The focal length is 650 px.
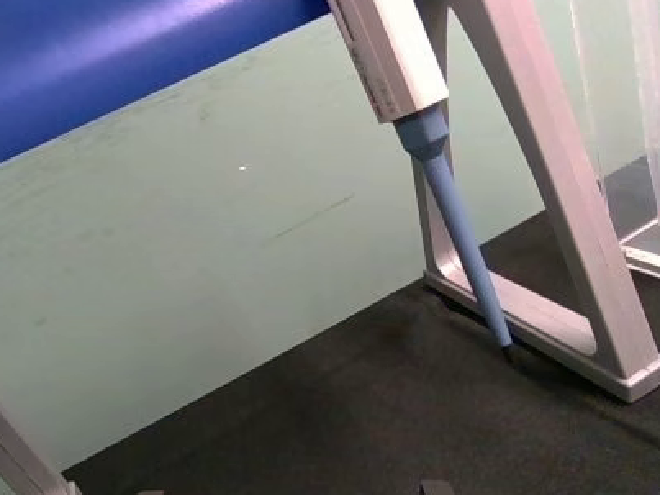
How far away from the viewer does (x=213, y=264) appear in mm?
725

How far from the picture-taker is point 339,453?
1.101 ft

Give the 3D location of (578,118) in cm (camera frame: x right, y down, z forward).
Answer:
(32.3, -16.8, 87.6)

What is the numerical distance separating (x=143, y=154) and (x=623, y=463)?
0.52 m

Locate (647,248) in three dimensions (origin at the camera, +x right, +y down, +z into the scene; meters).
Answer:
(0.181, 0.001, 0.387)

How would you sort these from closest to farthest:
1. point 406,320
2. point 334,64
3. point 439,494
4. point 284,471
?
point 439,494 → point 284,471 → point 406,320 → point 334,64

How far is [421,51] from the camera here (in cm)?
23.0

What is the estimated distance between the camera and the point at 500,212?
0.87m

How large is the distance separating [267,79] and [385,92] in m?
0.48

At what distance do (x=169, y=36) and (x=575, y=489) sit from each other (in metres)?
0.24

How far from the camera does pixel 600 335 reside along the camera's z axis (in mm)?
307

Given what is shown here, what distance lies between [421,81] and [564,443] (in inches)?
6.94

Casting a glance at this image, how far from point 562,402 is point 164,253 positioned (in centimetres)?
48.0

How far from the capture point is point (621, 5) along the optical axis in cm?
33.1

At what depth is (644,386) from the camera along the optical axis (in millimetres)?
308

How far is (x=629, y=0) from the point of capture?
0.32 m

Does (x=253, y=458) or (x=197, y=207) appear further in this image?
(x=197, y=207)

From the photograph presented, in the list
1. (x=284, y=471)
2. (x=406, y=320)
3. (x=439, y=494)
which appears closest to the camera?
(x=439, y=494)

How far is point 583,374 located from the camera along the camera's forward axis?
329mm

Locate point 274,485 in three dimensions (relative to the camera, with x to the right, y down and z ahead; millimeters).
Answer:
(-29, 122, 328)

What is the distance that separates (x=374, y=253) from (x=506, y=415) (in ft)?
1.64

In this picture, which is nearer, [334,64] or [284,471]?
[284,471]
